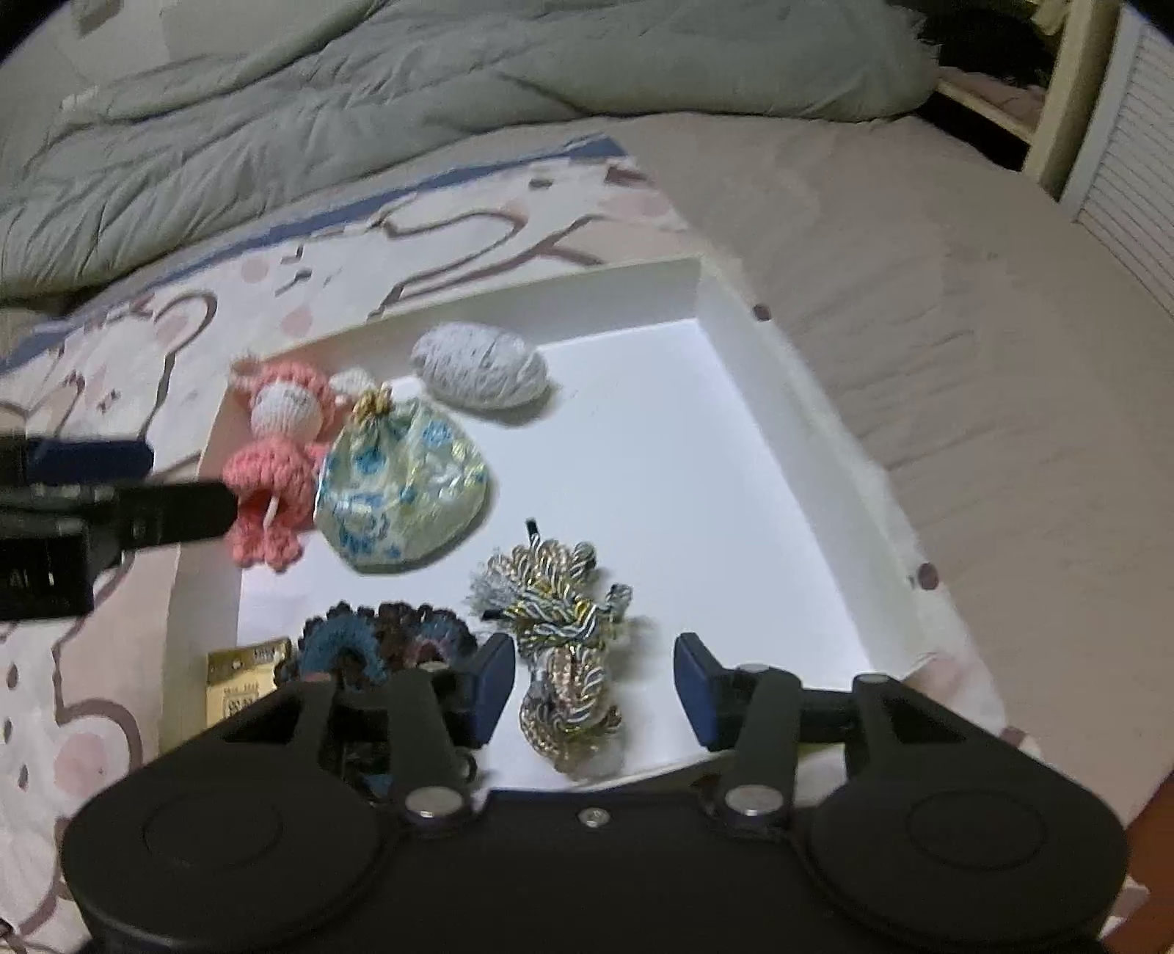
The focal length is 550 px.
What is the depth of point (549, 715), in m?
0.164
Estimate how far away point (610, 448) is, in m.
0.295
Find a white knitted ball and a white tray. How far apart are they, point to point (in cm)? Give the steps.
White knitted ball: at (475, 365), depth ≈ 28.3 cm
White tray: at (674, 448), depth ≈ 29.3 cm
Offset across the image ≈ 11.6 cm
Depth offset = 29.3 - 28.3 = 1.0 cm
Total distance = √(offset across the image² + depth offset²) = √(11.6² + 1.0²) = 11.6 cm
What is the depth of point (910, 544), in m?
0.238
